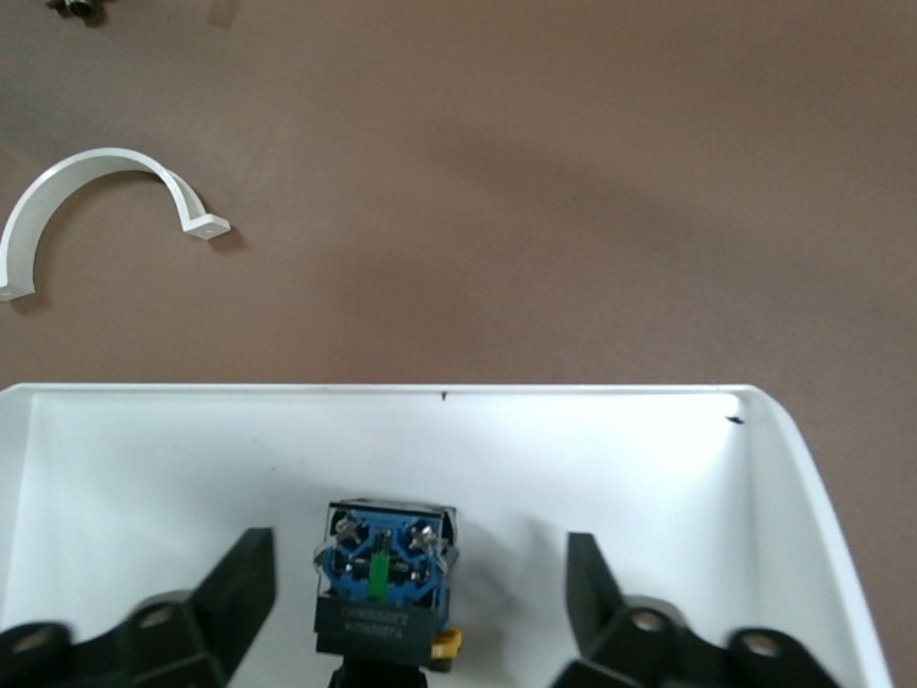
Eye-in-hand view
Robot, how far forward along the approach axis is the drawer seen at column 145, row 475 from your fingertips? 4cm along the approach axis.
Determine if the drawer seen at column 145, row 475 is positioned left of the end effector. yes
